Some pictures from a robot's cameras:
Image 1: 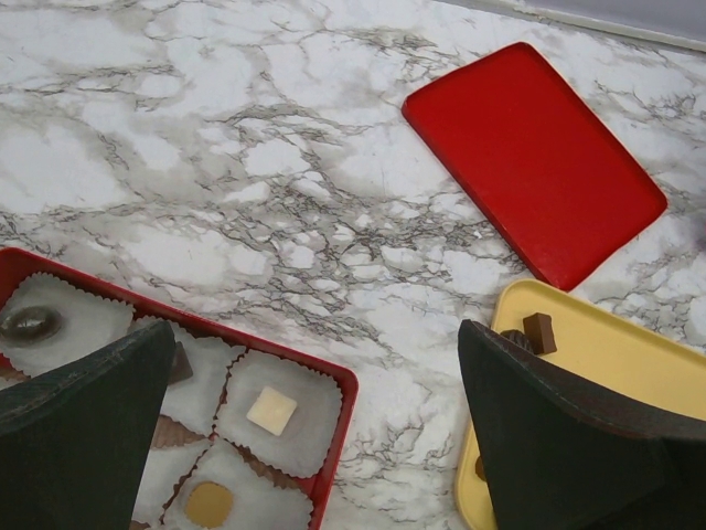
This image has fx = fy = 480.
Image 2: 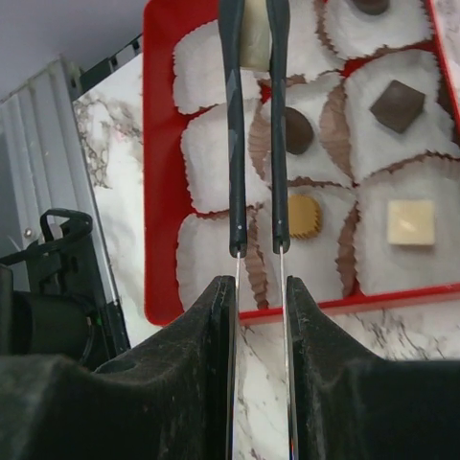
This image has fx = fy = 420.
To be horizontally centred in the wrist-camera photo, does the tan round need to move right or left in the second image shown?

left

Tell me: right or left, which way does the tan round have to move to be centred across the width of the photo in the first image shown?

right

